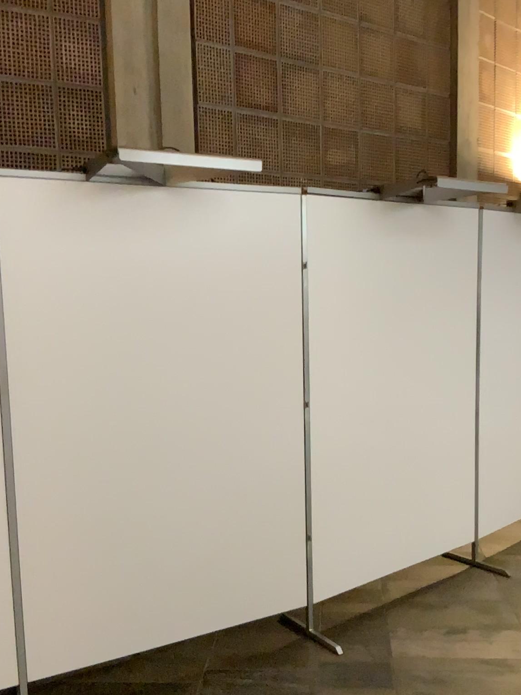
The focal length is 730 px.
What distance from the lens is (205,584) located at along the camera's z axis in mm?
2972

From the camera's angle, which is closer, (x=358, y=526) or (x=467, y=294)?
(x=358, y=526)

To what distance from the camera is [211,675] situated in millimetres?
2867

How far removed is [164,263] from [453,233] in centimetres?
166

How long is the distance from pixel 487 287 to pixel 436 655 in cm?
192

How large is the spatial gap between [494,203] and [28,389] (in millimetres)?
2608

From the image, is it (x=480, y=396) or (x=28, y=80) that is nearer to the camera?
(x=28, y=80)

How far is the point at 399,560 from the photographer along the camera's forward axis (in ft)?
11.8

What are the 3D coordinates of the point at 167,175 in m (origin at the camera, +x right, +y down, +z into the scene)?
(-0.36, -0.67, 2.86)

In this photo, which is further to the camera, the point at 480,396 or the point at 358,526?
the point at 480,396

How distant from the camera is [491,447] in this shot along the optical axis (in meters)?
4.01

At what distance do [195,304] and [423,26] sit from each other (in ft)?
7.16

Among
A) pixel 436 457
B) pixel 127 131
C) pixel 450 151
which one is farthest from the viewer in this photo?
pixel 450 151

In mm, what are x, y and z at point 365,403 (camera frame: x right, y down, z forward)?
(486, 260, 3361)

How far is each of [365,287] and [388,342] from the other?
31cm

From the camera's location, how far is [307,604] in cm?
324

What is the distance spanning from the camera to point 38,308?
2.59 m

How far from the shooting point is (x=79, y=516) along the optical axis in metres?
2.70

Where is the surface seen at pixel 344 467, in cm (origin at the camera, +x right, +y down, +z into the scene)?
(39, 55, 331)

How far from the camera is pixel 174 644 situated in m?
3.06

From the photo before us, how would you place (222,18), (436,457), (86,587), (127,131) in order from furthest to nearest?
1. (436,457)
2. (222,18)
3. (127,131)
4. (86,587)

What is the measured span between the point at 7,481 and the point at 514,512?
2978 millimetres

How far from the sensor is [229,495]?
3.00 meters
